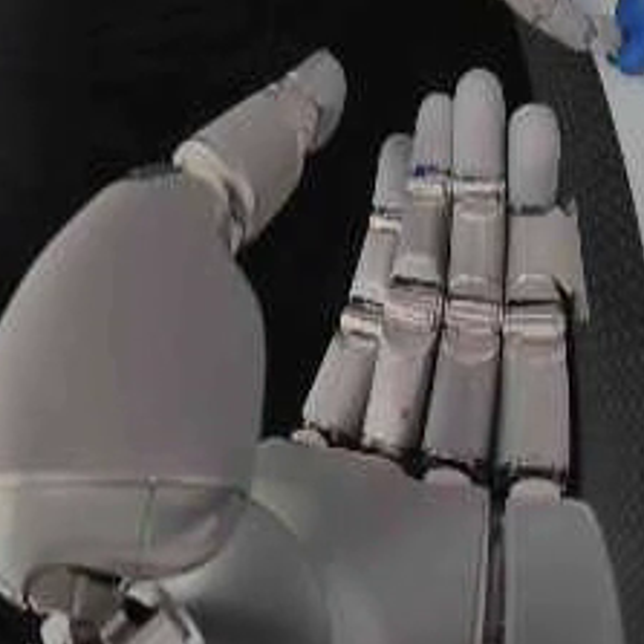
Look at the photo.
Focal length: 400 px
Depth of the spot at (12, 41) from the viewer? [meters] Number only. 0.805
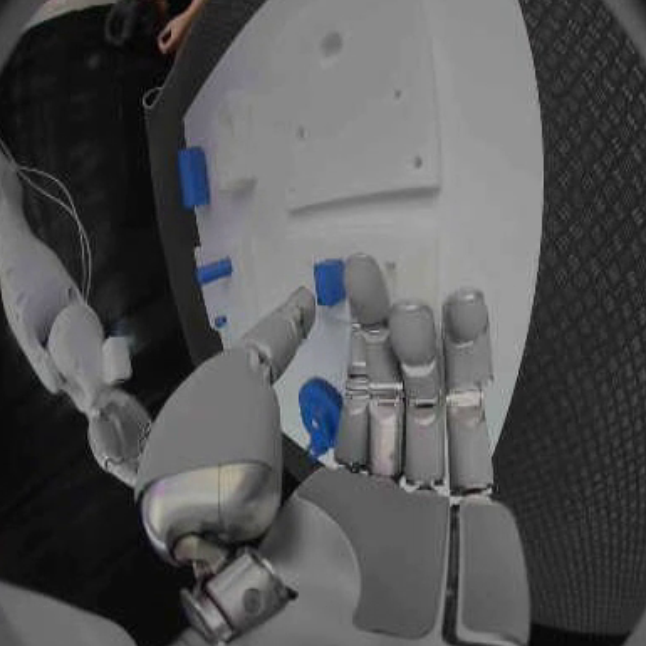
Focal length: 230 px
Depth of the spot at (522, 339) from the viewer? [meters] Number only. 0.089
